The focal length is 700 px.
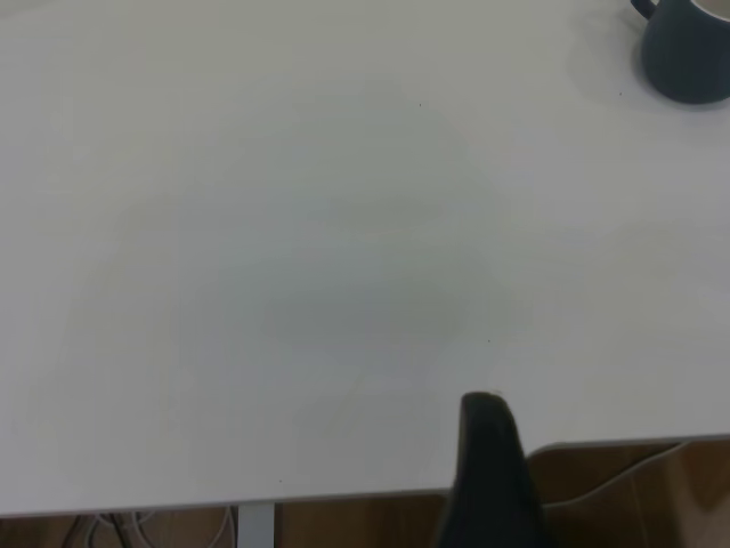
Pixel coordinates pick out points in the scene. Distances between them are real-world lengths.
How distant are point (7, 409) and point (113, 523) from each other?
1331 mm

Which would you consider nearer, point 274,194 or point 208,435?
point 208,435

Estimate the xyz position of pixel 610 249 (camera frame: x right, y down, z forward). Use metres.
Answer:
(0.176, -0.024, 0.519)

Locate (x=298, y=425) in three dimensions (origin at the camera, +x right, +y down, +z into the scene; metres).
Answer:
(-0.050, 0.096, 0.469)

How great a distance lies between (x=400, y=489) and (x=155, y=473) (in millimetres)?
159

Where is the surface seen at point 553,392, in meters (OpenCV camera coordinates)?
(0.122, 0.074, 0.475)

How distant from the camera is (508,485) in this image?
9.4cm

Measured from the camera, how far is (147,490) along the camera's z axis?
0.45 metres

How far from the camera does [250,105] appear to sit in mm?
583

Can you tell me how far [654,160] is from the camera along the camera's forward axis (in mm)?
552

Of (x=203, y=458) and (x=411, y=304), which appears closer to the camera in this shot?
(x=203, y=458)

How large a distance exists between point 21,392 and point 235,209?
7.75 inches

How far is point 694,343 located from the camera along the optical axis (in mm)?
488

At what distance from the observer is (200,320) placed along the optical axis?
503 mm

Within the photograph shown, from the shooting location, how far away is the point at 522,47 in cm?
60.2

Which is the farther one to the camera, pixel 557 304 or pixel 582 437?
pixel 557 304

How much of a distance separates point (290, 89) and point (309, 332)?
0.22 meters

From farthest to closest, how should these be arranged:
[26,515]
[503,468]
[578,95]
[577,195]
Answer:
[578,95]
[577,195]
[26,515]
[503,468]

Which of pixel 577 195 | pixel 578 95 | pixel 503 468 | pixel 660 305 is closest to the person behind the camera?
pixel 503 468

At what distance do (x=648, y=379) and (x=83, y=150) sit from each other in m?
0.46

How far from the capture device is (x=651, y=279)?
50.9cm

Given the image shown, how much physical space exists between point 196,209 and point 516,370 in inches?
10.60

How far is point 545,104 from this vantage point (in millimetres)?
577
